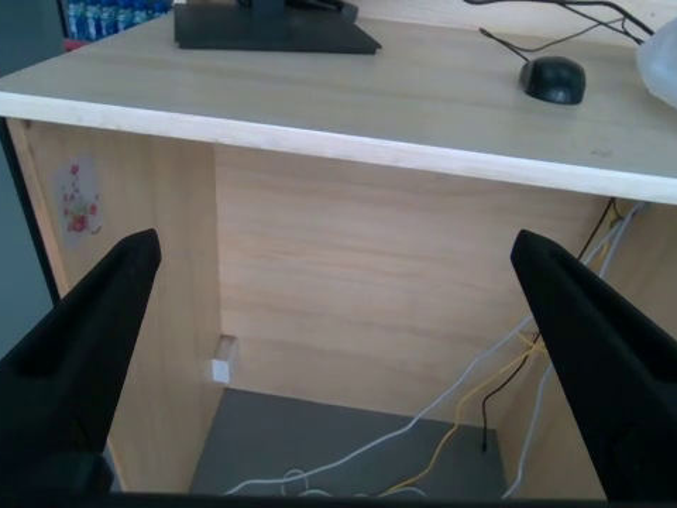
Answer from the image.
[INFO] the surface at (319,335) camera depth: 1060 millimeters.
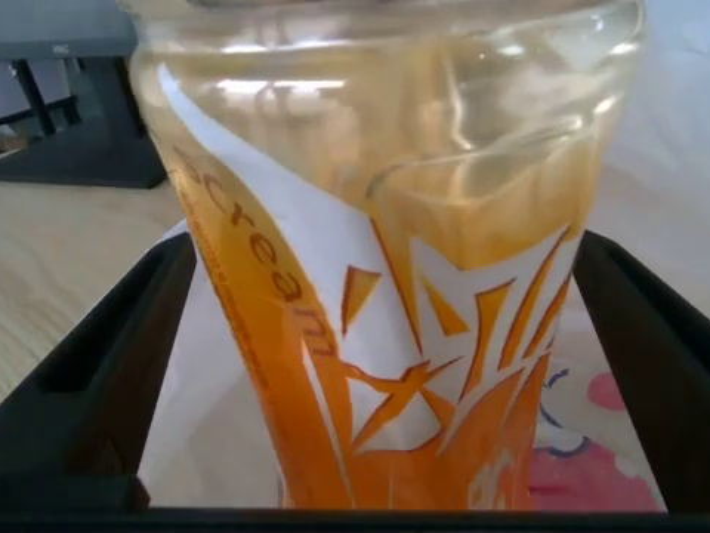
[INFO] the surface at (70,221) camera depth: 376 millimeters.
